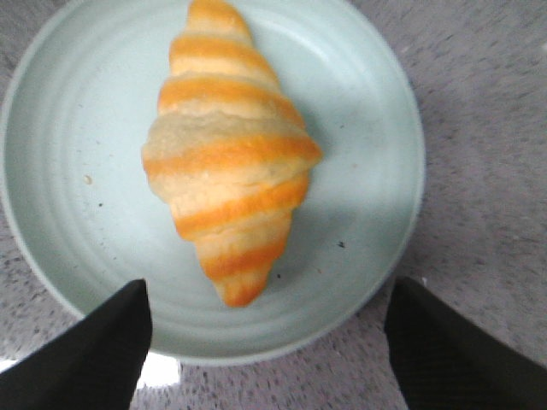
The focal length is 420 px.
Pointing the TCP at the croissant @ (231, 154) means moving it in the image up.
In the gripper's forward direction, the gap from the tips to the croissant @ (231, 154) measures 66 mm.
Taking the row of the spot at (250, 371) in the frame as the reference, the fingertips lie above it.
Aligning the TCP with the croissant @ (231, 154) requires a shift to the left.
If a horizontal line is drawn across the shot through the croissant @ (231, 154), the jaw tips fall below it.
